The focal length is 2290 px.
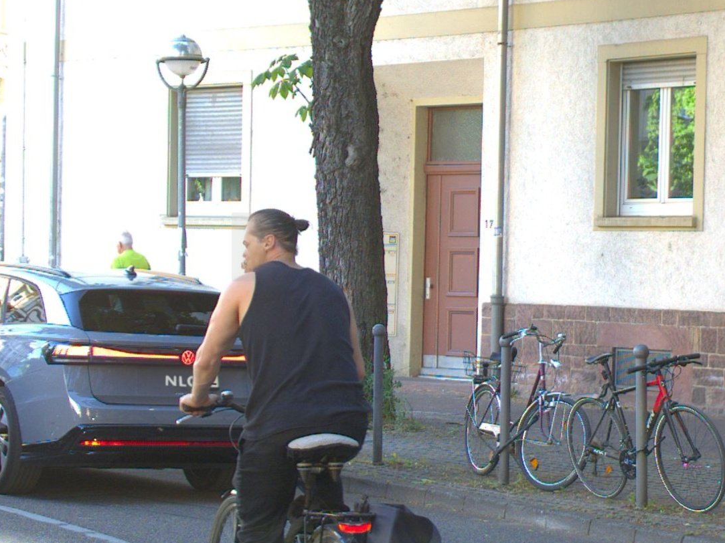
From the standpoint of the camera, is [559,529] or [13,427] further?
[13,427]

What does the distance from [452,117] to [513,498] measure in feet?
35.8

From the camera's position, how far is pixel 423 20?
81.4ft

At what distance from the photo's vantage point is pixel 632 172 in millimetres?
22588

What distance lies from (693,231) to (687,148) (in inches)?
34.8

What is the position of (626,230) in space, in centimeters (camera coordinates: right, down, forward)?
(260, -41, 2247)

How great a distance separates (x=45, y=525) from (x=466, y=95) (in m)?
12.5

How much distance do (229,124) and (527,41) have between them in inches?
196

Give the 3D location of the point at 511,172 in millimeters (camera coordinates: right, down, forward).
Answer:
(1546, -1028, 23775)

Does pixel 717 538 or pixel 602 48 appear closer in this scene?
pixel 717 538

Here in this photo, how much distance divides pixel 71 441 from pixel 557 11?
10.2m

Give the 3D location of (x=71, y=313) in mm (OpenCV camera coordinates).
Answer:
(-1891, 274, 15036)

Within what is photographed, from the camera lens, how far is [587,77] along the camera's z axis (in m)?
23.0

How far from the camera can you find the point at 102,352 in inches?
577

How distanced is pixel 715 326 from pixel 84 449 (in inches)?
336

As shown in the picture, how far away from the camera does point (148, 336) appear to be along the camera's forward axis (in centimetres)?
1478

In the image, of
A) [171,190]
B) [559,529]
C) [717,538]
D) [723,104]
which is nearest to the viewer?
[717,538]

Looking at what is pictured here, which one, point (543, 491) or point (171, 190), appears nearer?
point (543, 491)

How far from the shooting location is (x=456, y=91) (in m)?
25.0

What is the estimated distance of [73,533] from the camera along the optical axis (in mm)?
13051

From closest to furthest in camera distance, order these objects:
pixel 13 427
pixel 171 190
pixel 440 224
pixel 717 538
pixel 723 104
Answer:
1. pixel 717 538
2. pixel 13 427
3. pixel 723 104
4. pixel 440 224
5. pixel 171 190

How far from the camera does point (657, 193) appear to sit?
2280 cm

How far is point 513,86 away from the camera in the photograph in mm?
23800
